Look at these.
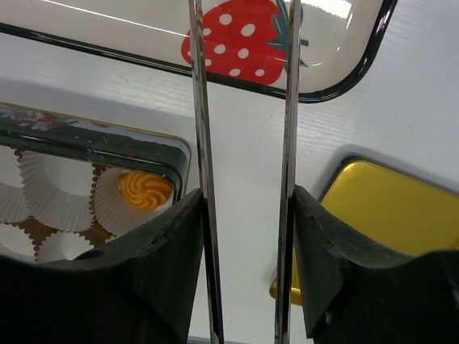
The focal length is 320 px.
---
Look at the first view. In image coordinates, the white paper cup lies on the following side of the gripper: left.
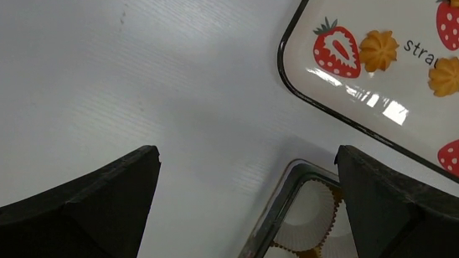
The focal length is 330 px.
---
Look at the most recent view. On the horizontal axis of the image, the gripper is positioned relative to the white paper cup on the left.
